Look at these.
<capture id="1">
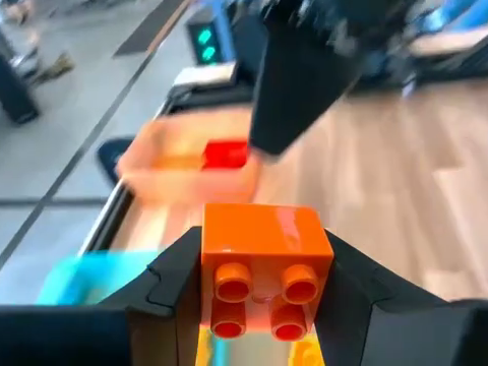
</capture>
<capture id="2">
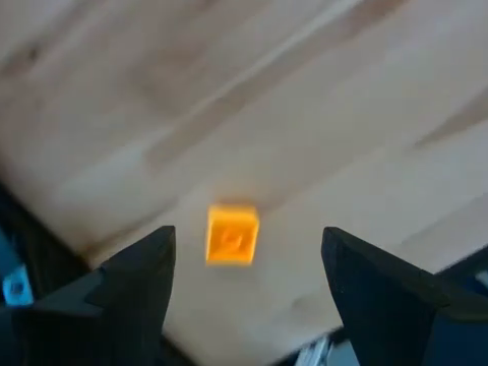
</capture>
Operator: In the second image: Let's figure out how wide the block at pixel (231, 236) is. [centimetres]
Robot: Around 3.5 cm.
